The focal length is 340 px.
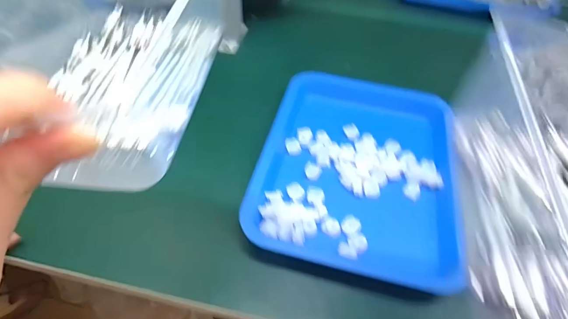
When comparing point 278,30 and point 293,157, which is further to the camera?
point 278,30

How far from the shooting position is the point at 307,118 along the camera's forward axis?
45.1 centimetres

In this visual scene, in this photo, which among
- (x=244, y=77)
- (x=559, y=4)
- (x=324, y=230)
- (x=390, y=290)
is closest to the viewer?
(x=390, y=290)

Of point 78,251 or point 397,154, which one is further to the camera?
point 78,251

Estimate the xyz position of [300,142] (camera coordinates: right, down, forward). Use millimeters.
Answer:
(22, -22, 432)

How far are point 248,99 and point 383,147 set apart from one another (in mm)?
266

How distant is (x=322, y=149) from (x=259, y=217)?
0.427 ft

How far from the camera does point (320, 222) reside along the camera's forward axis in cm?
35.5

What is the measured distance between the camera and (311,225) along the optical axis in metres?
0.352

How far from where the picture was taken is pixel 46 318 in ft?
2.460

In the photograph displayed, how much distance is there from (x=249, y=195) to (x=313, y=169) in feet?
0.307

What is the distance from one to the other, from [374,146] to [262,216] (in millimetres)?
176

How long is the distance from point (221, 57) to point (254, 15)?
0.118 metres

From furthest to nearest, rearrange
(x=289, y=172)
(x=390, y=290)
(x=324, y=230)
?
(x=289, y=172) → (x=324, y=230) → (x=390, y=290)

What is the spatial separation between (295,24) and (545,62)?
41.5 cm

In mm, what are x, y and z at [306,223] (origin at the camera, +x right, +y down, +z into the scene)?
(24, 67, 352)

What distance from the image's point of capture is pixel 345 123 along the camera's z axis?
0.453 m

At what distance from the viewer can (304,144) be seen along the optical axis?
431 millimetres

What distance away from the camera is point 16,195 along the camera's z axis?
9.9 cm

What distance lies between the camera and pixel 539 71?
0.495 m

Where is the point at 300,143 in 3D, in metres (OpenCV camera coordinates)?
(0.022, -0.020, 0.432)

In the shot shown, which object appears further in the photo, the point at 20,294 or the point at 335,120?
the point at 20,294

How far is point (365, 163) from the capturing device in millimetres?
410
